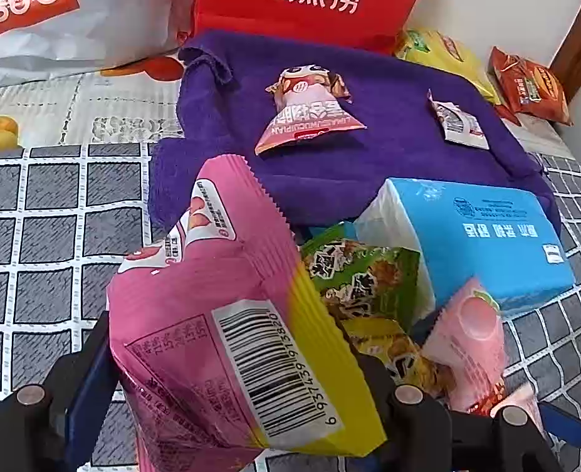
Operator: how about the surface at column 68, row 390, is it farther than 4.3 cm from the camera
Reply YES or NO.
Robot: YES.
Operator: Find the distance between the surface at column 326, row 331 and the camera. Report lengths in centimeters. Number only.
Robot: 8.4
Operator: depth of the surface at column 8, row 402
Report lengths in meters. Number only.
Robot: 0.059
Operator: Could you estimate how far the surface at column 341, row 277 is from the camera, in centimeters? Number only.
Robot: 20.4
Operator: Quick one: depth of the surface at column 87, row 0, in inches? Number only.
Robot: 9.3
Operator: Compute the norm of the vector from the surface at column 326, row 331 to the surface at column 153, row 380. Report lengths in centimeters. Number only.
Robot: 4.1
